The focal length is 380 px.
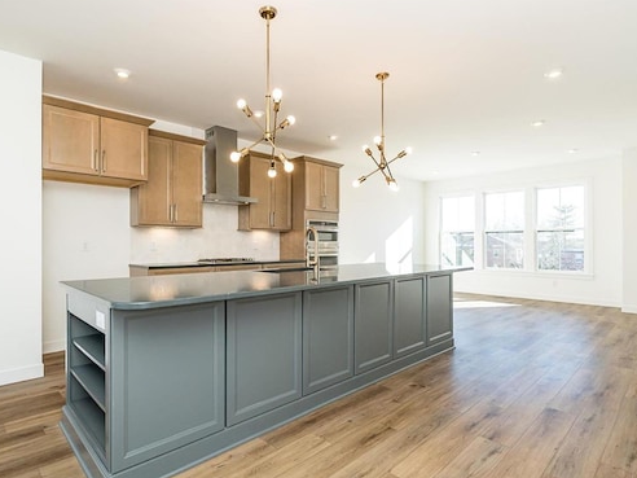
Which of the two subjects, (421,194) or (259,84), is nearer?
(259,84)

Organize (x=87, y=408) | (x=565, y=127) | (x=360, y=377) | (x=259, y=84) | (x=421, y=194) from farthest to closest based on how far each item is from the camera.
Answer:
(x=421, y=194)
(x=565, y=127)
(x=259, y=84)
(x=360, y=377)
(x=87, y=408)

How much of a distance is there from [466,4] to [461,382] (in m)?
2.87

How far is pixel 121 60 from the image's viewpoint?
129 inches

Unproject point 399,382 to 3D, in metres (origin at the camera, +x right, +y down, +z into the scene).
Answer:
(0.69, 1.22, 3.27)

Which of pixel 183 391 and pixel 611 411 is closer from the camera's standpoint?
pixel 183 391

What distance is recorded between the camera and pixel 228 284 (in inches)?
92.4

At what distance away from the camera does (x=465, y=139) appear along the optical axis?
5.81m

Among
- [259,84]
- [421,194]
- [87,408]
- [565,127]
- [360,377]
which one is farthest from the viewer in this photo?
[421,194]

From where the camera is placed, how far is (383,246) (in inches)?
336

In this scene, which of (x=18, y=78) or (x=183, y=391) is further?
(x=18, y=78)

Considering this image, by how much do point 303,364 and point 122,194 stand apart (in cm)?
332

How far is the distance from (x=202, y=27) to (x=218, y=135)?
2.40 meters

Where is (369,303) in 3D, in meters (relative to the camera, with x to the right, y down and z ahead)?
(0.43, 0.54, 3.21)

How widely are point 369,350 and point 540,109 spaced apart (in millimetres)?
3508

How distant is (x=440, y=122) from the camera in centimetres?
500

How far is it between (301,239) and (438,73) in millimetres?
3200

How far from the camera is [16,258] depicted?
3206 mm

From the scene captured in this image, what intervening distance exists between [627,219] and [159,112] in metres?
7.30

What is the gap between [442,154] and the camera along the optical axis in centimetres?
682

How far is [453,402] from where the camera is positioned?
2879 millimetres

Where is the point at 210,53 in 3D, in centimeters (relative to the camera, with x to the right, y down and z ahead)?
(-90, -154, 317)

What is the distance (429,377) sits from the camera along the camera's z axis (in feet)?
11.1
